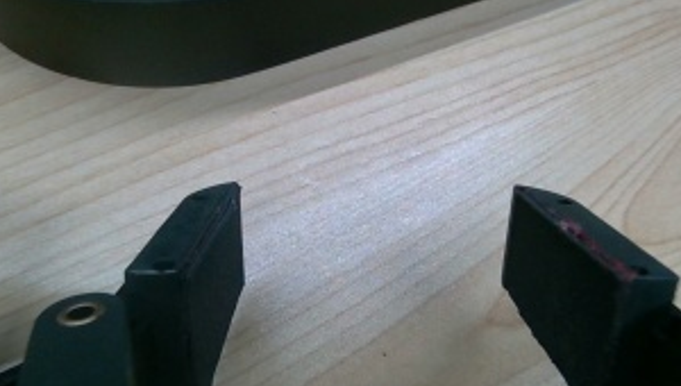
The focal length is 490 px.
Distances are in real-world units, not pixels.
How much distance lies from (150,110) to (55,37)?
1.19 inches

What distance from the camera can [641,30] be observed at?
17.3 centimetres

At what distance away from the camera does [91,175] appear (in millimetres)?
127

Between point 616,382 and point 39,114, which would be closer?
point 616,382

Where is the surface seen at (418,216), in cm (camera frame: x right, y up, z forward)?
(2.0, -0.6, 12.8)

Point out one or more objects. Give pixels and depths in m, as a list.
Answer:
- tray wall (187, 32): 0.128 m

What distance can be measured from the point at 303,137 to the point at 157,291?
80 mm

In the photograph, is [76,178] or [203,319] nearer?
[203,319]

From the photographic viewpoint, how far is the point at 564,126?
0.484 feet

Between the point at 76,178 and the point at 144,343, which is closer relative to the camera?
the point at 144,343

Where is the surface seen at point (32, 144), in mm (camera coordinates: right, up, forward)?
(-83, 13, 130)

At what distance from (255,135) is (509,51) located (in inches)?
3.47

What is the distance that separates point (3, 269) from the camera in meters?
0.11

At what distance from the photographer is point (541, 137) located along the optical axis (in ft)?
0.47

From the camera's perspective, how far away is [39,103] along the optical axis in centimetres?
13.8

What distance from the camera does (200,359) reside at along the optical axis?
7.1cm

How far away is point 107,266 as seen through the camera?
11.5cm

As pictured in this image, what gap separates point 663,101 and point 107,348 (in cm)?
16.9
